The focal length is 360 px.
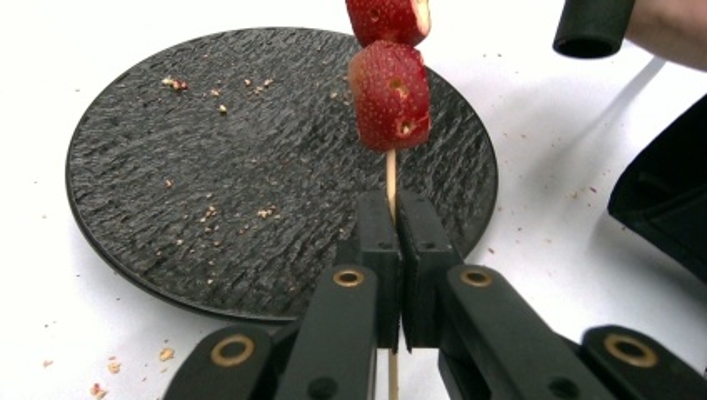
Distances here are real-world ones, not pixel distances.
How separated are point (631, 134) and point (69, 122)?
0.369 meters

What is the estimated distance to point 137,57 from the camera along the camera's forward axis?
0.247 m

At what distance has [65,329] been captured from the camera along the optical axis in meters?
0.135

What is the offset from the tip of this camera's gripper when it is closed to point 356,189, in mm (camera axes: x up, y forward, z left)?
(12, 72, 9)

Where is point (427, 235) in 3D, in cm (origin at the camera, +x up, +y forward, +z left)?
(-0.8, 8.2, -1.7)

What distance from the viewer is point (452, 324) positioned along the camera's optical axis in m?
0.070

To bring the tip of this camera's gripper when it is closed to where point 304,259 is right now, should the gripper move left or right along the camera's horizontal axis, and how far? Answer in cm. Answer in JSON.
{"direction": "left", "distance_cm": 3.1}

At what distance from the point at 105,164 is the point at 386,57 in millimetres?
140

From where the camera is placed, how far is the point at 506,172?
0.220 metres

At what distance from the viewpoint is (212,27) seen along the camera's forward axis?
28.5cm

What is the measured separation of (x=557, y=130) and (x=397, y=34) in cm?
20.8

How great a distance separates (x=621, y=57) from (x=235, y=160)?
370mm

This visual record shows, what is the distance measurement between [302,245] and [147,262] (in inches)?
2.33

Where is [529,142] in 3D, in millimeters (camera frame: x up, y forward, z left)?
(38, 241, -119)

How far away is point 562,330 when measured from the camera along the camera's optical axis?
0.520 feet

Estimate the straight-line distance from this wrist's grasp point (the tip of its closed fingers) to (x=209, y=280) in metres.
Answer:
0.071

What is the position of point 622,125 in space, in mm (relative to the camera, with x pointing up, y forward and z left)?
(55, 268, -202)

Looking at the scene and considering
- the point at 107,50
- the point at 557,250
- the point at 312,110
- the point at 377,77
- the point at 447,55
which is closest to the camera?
the point at 377,77

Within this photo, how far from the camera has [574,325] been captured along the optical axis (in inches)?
6.33

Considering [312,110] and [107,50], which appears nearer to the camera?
[312,110]

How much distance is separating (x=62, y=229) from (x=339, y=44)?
0.638 ft

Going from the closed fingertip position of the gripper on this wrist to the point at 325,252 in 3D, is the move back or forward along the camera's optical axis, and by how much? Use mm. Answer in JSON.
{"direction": "forward", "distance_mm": 42}

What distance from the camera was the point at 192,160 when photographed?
0.180 m

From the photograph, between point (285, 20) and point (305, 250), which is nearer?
point (305, 250)

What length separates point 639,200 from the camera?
169 millimetres

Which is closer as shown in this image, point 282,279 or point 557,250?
point 282,279

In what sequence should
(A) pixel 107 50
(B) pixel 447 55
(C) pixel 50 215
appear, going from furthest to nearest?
(B) pixel 447 55, (A) pixel 107 50, (C) pixel 50 215
